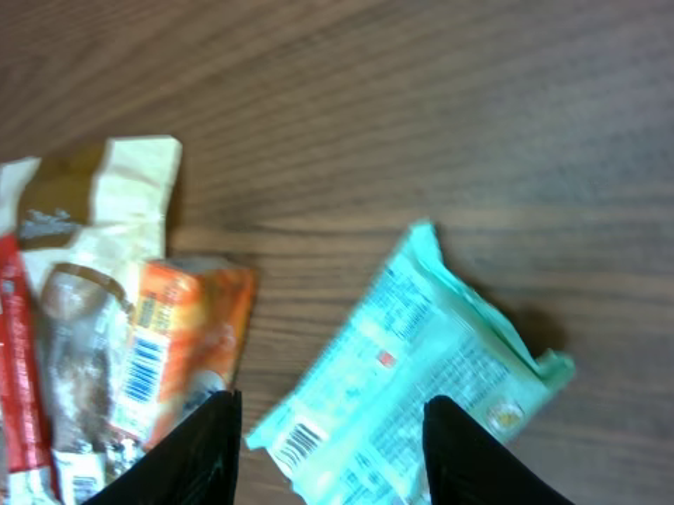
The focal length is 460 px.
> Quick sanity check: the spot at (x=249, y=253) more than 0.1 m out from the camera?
Yes.
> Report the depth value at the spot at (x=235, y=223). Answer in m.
Approx. 0.227 m.
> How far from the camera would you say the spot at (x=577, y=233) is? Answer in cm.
Approx. 16.8 cm.
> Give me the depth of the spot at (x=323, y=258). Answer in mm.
Approx. 208 mm.
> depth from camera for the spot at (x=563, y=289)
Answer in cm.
Approx. 17.0 cm.
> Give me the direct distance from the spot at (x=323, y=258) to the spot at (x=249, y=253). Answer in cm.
Approx. 4.0 cm.
